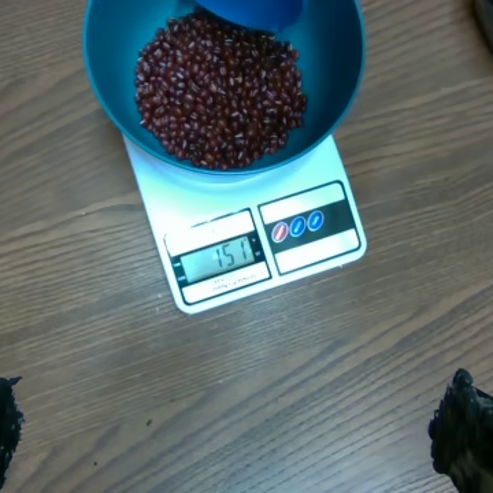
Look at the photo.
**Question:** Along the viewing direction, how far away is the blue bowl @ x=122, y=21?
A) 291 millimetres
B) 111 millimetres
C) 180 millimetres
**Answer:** A

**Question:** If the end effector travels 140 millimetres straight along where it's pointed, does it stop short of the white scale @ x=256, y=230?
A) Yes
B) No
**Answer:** A

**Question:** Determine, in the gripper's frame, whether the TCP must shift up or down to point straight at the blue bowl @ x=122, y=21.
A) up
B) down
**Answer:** A

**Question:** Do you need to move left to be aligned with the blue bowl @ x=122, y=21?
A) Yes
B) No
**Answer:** A

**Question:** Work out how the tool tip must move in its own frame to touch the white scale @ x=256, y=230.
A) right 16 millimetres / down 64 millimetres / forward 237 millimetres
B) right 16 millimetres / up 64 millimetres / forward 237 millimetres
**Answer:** A

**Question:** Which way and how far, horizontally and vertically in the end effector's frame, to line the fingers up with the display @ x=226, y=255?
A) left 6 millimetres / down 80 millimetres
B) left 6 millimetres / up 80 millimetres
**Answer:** A

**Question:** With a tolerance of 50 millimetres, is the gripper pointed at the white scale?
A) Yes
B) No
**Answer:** B

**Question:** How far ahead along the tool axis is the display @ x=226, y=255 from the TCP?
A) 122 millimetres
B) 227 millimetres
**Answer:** B

